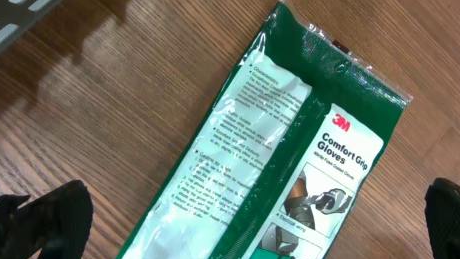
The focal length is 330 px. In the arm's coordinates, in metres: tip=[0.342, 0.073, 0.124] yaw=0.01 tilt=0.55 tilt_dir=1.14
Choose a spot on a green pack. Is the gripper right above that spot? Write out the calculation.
Green pack: at (290, 153)
Going straight down, the gripper lands at: (212, 141)
Gap right in the image ≈ 0.054 m
Gap up in the image ≈ -0.011 m
Image right, in the arm's axes = (cos(yaw), sin(yaw)) = (cos(0.01), sin(0.01)) = (1.000, 0.010)
Image up, in the arm's axes = (-sin(yaw), cos(yaw)) = (-0.010, 1.000)
Move = gap right · image right + gap up · image up = 0.054 · (1.000, 0.010) + (-0.011) · (-0.010, 1.000) = (0.054, -0.010) m
New position = tip + move = (0.342, 0.073) + (0.054, -0.010) = (0.396, 0.063) m
Distance to move = √(0.054² + (-0.010)²) = 0.055 m
Lined up (within 0.02 m)? 0.055 ≥ 0.02, so no
